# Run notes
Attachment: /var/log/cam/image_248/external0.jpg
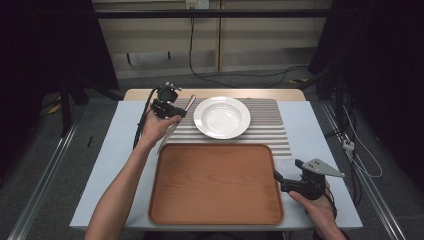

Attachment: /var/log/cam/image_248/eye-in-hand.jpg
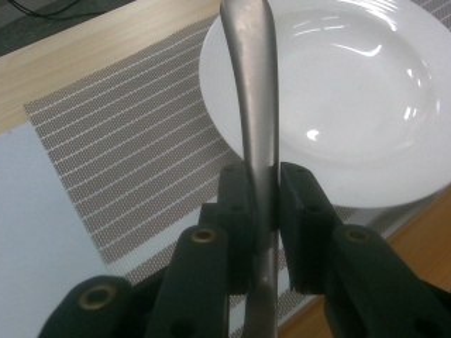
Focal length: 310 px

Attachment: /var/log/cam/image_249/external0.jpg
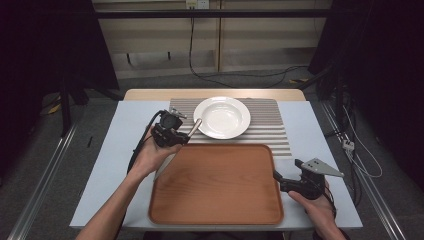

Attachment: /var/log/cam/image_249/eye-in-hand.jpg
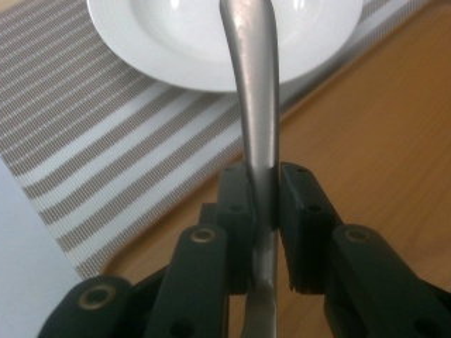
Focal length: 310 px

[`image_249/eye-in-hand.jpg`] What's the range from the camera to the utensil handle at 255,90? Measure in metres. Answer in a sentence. The scene depth at the utensil handle at 255,90 is 0.096 meters.
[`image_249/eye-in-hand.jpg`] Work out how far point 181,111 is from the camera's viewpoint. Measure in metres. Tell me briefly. Point 181,111 is at a depth of 0.233 meters.
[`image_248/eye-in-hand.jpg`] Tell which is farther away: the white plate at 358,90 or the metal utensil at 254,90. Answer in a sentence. Out of the white plate at 358,90 and the metal utensil at 254,90, the one further from the camera is the white plate.
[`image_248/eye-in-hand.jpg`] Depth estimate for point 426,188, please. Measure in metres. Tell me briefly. The distance from the camera to point 426,188 is 0.192 meters.
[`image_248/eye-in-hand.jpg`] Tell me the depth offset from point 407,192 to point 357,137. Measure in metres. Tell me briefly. Relative to point 407,192, point 357,137 is further back by 0.044 meters.
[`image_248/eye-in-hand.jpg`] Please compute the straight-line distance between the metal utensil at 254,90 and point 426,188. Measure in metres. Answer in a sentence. A straight line from the metal utensil at 254,90 to point 426,188 would be 0.157 meters long.
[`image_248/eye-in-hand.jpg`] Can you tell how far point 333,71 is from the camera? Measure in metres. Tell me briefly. The z-distance from the camera to point 333,71 is 0.259 meters.
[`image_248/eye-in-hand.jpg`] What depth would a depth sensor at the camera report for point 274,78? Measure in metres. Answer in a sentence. The distance from the camera to point 274,78 comes out to 0.099 meters.
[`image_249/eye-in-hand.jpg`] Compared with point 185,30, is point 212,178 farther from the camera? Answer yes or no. No.
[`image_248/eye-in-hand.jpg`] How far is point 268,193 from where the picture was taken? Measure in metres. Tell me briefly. Point 268,193 lies at roughly 0.095 meters from the camera.
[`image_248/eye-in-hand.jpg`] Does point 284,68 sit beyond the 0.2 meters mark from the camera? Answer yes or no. Yes.
